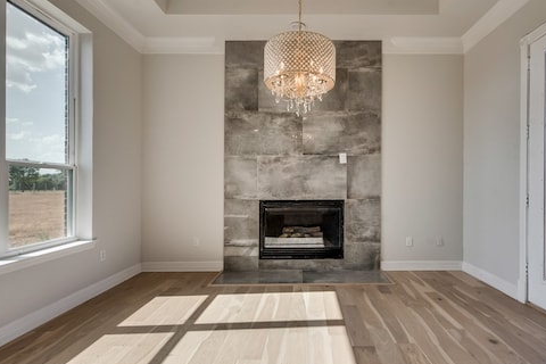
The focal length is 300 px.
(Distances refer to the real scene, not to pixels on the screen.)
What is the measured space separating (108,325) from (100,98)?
2.15 m

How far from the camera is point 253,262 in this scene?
149 inches

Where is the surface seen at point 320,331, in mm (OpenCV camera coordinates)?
(354, 1095, 2166)

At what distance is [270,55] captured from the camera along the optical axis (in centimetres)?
247

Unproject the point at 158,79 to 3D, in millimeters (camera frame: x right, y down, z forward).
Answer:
(-1407, -1285, 3932)

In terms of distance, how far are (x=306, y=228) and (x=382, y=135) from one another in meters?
1.53

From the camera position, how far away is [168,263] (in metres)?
3.85

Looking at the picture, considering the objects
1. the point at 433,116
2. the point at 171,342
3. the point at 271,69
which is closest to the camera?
the point at 171,342

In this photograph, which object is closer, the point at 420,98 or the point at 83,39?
the point at 83,39

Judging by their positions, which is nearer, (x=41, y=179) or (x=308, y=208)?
(x=41, y=179)

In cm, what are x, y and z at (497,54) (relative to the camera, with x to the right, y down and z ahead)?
(238, -135, 302)

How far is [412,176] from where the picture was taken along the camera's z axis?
3.69 m

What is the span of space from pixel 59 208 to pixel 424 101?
4115 mm

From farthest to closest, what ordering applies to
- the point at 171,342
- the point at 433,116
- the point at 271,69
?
the point at 433,116 > the point at 271,69 > the point at 171,342

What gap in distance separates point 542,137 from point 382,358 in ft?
7.51

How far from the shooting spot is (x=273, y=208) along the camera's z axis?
3813mm

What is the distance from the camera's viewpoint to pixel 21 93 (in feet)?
8.16

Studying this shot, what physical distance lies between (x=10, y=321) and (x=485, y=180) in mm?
4381

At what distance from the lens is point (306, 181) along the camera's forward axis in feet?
12.4

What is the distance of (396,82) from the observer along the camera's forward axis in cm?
373

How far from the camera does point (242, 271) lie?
3.77 meters

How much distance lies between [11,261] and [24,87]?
1.32m

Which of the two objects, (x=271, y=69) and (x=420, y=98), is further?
(x=420, y=98)
